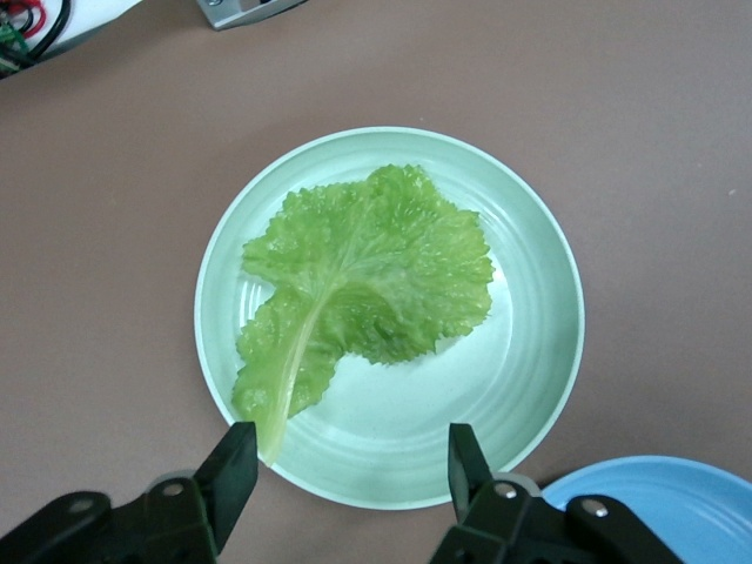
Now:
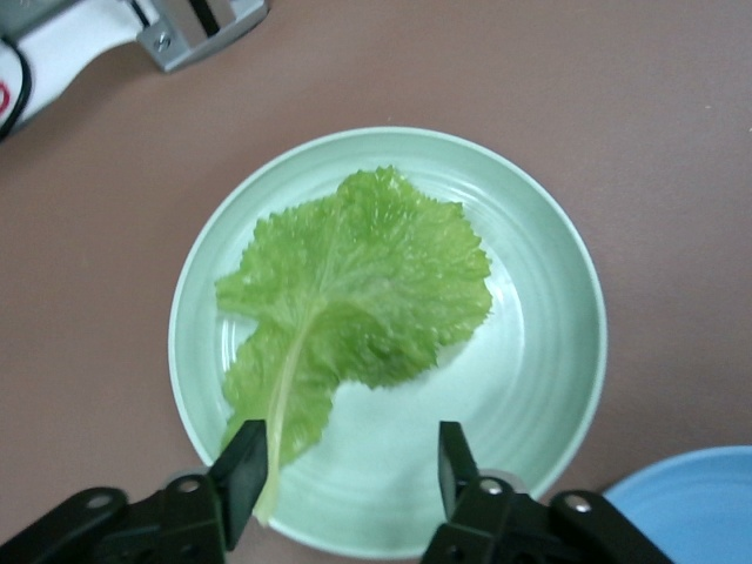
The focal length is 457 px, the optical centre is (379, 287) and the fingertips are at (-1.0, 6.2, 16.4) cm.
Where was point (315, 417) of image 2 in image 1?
[318, 380]
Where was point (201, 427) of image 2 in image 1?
[216, 372]
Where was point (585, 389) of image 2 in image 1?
[556, 393]
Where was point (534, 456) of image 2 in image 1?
[502, 441]
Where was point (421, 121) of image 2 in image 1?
[450, 128]
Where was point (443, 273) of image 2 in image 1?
[452, 272]
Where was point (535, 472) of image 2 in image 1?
[502, 455]
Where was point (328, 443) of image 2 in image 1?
[325, 404]
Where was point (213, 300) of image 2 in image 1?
[238, 260]
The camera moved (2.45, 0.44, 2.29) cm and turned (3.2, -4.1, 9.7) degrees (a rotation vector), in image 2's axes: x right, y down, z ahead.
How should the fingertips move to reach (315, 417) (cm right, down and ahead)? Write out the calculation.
Match in image 1: (318, 380)
Lens distortion: small
With the camera's turn undone = (318, 380) rotated by (-3.2, 4.1, -9.7) degrees = (369, 412)
Parallax in x = 369 − 315 = 54 px
Pixels from centre = 369 − 379 = -10 px
Depth = (focal length × move right − pixels from centre × move ahead) / parallax = (457 × 2.45 − (-10) × 2.29) / 54 = (1119.65 − (-22.9)) / 54 = 1142.55 / 54 = 21.2 cm
Right of the camera = (x − centre x) × depth / focal length = (315 − 379) × 21.2 / 457 = -3.0 cm
Down from the camera = (y − centre y) × depth / focal length = (417 − 287) × 21.2 / 457 = 6.0 cm
Offset = (right, down, depth) − fingertips = (-3.0, 6.0, 21.2) − (-1.0, 6.2, 16.4) = (-2.0, -0.2, 4.8) cm
Between the fingers? no
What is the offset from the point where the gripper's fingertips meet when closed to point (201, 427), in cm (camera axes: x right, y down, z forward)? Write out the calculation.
Match in image 1: (216, 372)
Lens distortion: small
With the camera's turn undone = (216, 372) rotated by (-3.2, 4.1, -9.7) degrees = (268, 420)
Parallax in x = 268 − 201 = 67 px
Pixels from centre = 268 − 379 = -111 px
Depth = (focal length × move right − pixels from centre × move ahead) / parallax = (457 × 2.45 − (-111) × 2.29) / 67 = (1119.65 − (-254.19)) / 67 = 1373.84 / 67 = 20.5 cm
Right of the camera = (x − centre x) × depth / focal length = (201 − 379) × 20.5 / 457 = -8.0 cm
Down from the camera = (y − centre y) × depth / focal length = (427 − 287) × 20.5 / 457 = 6.3 cm
Offset = (right, down, depth) − fingertips = (-8.0, 6.3, 20.5) − (-1.0, 6.2, 16.4) = (-7.0, 0.1, 4.1) cm
Between the fingers? no
